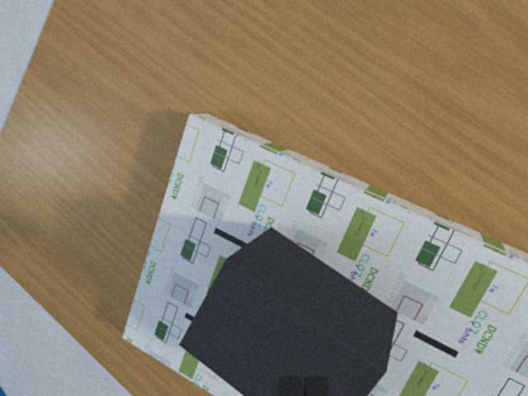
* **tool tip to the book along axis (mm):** 86
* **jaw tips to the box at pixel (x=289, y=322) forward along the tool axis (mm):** 38
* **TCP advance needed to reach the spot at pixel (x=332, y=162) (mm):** 115
